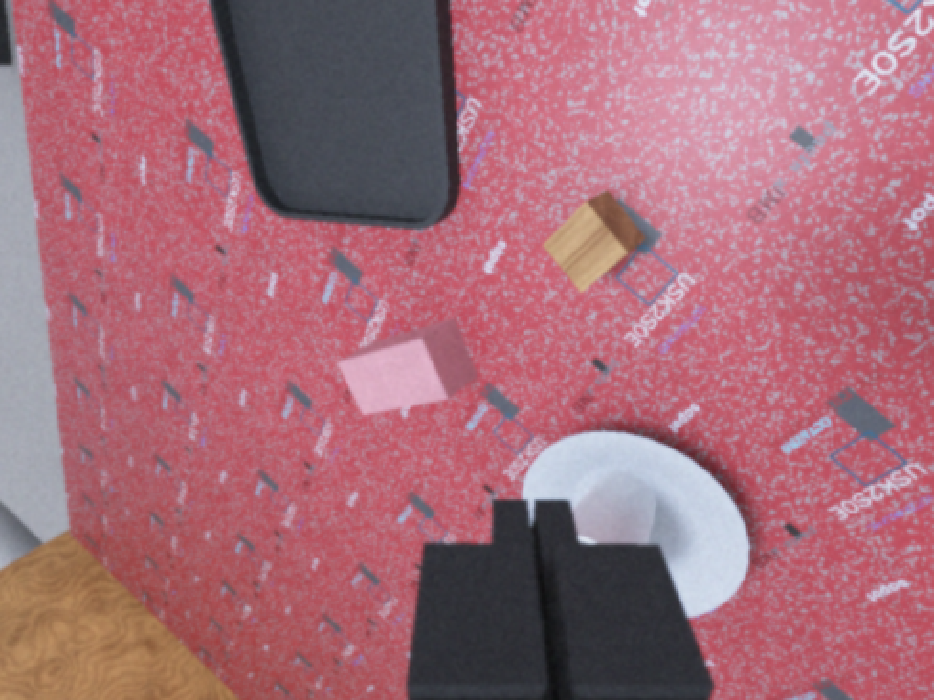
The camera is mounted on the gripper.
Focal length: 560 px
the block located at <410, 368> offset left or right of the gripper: 6.0 cm left
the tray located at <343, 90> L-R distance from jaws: 9.9 cm left
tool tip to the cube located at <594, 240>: 23.3 cm
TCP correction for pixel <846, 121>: 15.7 cm right, 6.1 cm up
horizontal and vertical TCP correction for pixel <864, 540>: 22.4 cm right, 16.3 cm down
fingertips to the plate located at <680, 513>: 31.8 cm
